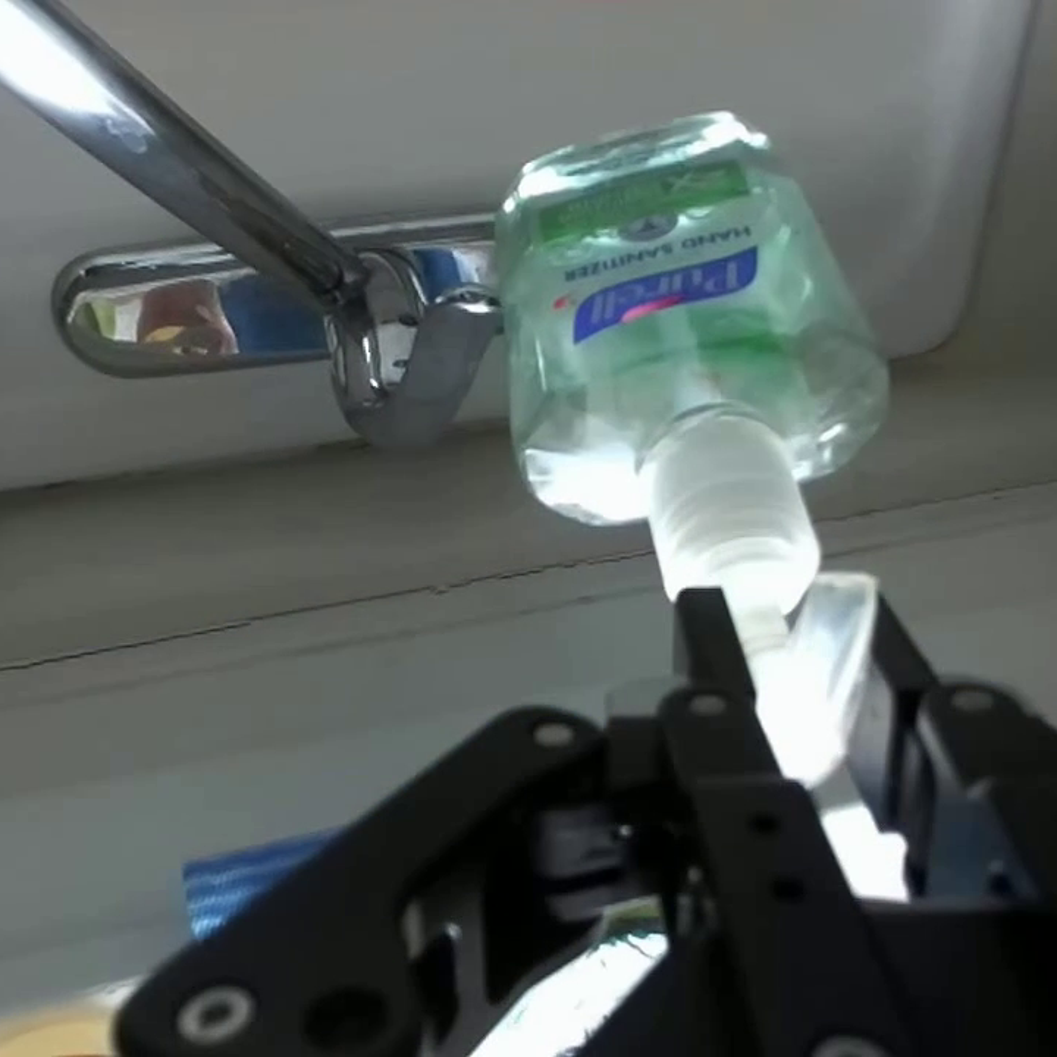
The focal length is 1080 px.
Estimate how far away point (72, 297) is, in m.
0.446
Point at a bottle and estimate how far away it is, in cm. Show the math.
Location: (693, 357)
Opposite edges: (524, 474), (857, 308)
Apparent size = sqrt((857 - 524)^2 + (474 - 308)^2) = 372 px
True size: about 7.1 cm
Depth = focal length * true size / apparent size = 1080 * 7.1 / 372 = 20.6 cm
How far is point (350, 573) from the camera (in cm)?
48.4
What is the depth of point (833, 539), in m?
0.523
